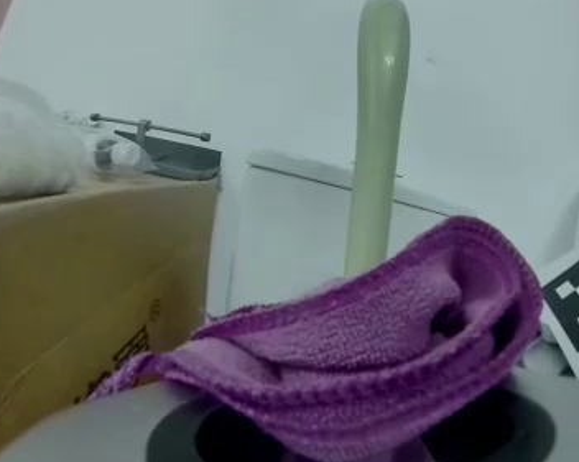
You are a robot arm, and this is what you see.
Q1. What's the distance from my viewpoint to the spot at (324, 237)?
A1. Roughly 34.3 centimeters.

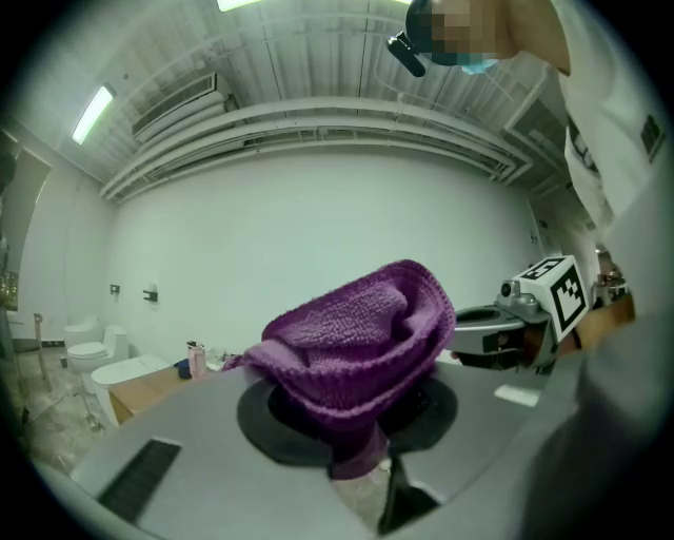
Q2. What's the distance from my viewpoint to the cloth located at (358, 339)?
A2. Roughly 7.0 centimeters.

